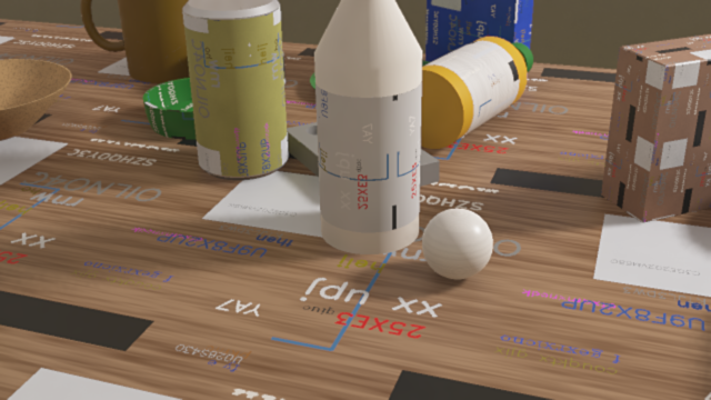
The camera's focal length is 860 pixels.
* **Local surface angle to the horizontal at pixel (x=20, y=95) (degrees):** 42
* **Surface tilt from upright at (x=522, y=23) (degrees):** 0
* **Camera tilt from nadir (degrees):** 64
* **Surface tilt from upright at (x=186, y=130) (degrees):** 13
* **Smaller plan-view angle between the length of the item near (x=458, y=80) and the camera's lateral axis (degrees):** 55
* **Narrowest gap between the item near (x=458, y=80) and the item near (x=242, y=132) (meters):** 0.088
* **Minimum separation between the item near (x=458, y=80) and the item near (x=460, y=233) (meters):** 0.150
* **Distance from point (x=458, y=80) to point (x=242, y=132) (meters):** 0.164
